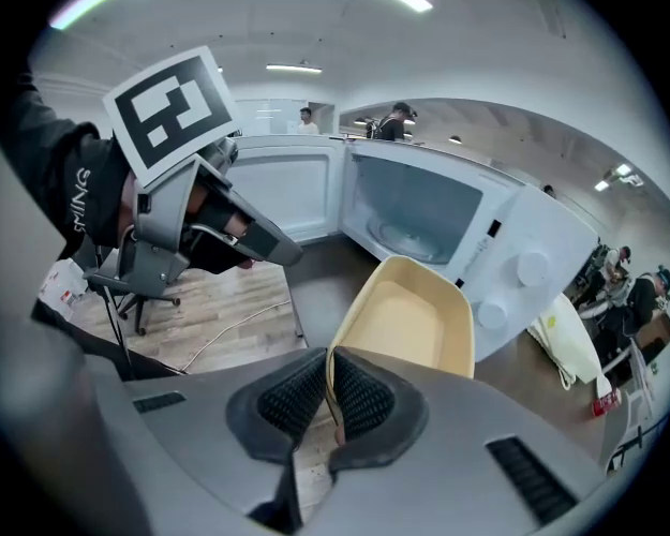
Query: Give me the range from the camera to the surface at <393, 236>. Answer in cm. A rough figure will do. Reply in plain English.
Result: The camera is separated from the surface at <393, 236> by 40 centimetres.
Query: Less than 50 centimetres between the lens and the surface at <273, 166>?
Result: Yep
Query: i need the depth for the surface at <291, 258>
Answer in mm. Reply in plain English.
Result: From where the picture was taken, the surface at <291, 258> is about 153 millimetres away.
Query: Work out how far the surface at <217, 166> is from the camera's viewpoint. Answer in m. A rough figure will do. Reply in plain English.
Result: The surface at <217, 166> is at a depth of 0.08 metres.
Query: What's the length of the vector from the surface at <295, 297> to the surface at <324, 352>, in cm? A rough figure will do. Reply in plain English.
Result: A straight line from the surface at <295, 297> to the surface at <324, 352> would be 20 centimetres long.
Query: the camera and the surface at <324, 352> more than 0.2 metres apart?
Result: Nope
